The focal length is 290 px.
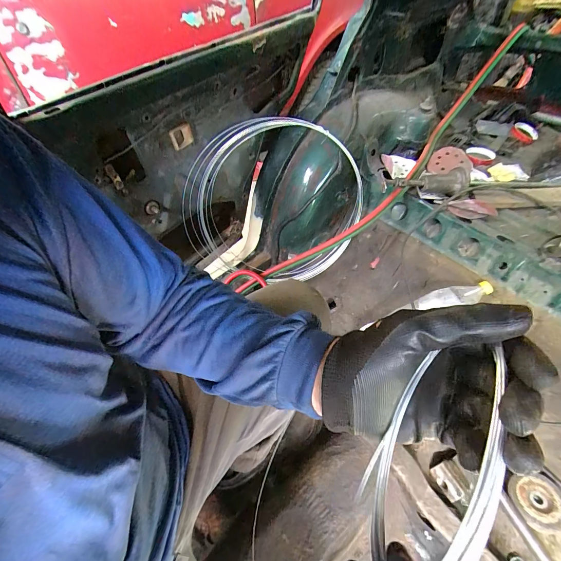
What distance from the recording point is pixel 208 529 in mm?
657

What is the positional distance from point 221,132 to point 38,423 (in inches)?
28.66

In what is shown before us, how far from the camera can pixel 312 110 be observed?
0.926 m

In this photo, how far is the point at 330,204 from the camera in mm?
906

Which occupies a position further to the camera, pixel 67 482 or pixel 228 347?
pixel 228 347

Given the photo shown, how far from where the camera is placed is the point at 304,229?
0.911 meters

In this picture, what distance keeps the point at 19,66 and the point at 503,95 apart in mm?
1840

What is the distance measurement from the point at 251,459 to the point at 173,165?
668 millimetres

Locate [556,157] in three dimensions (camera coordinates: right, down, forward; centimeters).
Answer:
(94.2, -42.1, 100.0)

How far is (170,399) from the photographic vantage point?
1.281ft

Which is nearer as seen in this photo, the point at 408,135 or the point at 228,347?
the point at 228,347

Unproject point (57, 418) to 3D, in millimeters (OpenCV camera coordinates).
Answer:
(-166, 103, 218)

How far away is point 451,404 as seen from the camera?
21.1 cm

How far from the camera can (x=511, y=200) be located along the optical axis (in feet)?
2.433

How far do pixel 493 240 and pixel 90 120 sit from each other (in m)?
0.913

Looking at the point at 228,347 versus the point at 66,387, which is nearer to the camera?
the point at 66,387

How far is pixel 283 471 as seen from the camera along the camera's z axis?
669mm

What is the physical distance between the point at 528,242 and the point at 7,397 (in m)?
0.912

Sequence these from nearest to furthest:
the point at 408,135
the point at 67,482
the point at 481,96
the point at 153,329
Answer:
the point at 67,482
the point at 153,329
the point at 408,135
the point at 481,96

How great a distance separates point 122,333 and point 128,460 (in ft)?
0.409

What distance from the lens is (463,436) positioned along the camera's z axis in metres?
0.205

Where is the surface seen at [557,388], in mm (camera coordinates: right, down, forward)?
(603, 235, 636)

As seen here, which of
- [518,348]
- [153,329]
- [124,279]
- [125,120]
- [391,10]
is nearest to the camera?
[518,348]
